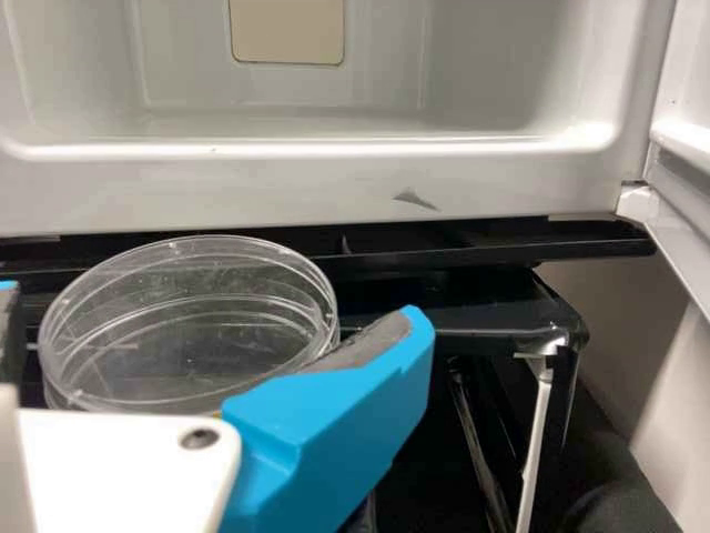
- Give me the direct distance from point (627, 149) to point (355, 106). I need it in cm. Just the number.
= 28.7
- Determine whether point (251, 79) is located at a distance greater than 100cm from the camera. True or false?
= false
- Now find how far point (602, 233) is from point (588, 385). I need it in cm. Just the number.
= 17.6
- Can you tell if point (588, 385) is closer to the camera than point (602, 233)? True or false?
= false
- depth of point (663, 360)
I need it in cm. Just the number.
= 29.4
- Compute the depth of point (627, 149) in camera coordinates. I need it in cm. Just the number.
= 24.7
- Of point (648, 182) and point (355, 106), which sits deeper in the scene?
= point (355, 106)
